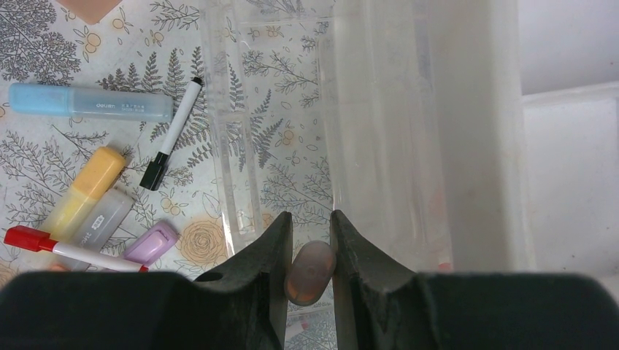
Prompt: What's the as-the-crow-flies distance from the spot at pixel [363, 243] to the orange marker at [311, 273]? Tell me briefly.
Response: 23 millimetres or so.

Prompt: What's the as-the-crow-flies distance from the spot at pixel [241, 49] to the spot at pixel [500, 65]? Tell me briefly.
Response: 249 millimetres or so.

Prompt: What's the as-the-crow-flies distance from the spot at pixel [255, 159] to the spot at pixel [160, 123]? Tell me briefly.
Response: 87 millimetres or so.

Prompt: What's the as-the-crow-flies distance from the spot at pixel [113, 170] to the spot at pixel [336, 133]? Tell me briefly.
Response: 193 millimetres or so.

